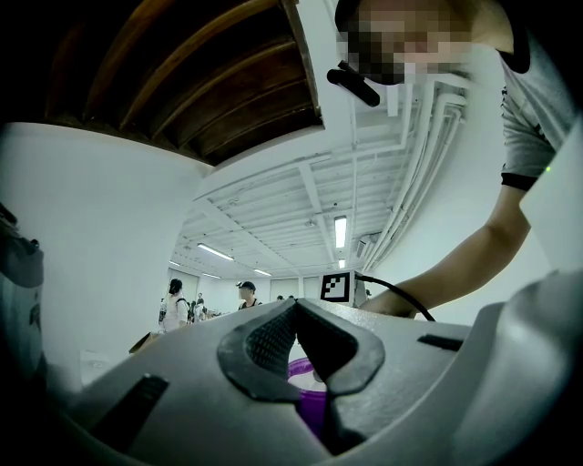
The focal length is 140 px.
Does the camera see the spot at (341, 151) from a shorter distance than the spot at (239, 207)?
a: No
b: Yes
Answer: b
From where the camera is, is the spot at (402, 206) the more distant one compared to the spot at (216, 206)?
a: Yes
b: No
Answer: b
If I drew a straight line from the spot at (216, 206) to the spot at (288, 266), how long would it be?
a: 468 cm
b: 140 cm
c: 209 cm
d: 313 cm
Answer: d
